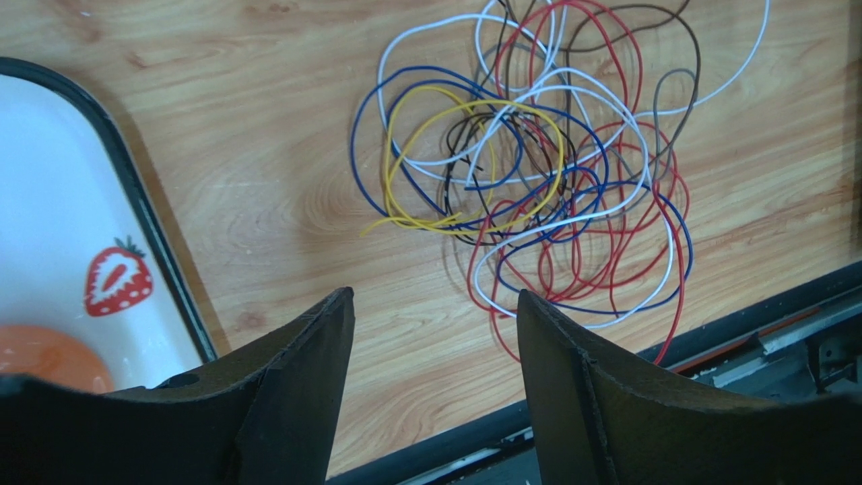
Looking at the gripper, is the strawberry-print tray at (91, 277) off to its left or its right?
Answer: Left!
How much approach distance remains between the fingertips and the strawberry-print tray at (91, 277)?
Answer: 4.4 cm.
